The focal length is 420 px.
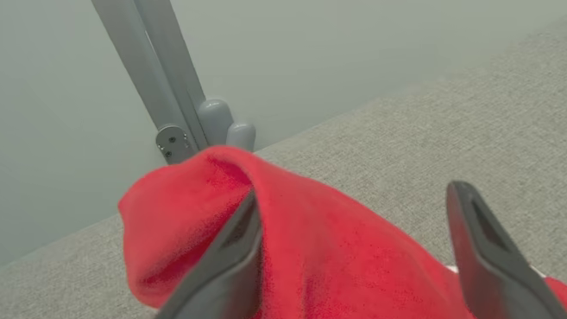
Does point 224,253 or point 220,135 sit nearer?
point 224,253

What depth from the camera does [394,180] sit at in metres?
0.239

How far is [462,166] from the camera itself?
0.774 feet

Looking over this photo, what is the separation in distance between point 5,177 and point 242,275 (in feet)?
1.701

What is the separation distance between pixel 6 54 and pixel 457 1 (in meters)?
0.593

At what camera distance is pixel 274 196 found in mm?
99

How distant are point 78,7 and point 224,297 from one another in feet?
1.457

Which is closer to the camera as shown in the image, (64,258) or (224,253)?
(224,253)

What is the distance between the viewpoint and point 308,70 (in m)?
0.607

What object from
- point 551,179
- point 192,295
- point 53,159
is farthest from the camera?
point 53,159

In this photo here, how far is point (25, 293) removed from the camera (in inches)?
9.43

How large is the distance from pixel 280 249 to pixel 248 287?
0.036 ft

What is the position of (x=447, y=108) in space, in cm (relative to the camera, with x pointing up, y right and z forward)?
(3.7, 11.7, 29.0)

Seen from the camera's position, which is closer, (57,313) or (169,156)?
(57,313)

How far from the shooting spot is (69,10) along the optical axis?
441mm

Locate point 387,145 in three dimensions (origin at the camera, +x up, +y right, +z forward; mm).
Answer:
(9, 68, 268)

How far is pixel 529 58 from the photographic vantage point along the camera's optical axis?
0.326 metres

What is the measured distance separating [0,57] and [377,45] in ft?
1.499

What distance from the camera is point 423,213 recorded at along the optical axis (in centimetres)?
21.4

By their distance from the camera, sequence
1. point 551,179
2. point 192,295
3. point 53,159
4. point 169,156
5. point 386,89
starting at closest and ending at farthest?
point 192,295 < point 551,179 < point 53,159 < point 169,156 < point 386,89

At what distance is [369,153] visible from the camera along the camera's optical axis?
0.874 ft

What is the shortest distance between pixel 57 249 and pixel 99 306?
0.067m

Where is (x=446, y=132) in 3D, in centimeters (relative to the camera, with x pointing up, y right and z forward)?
(1.8, 10.7, 26.5)
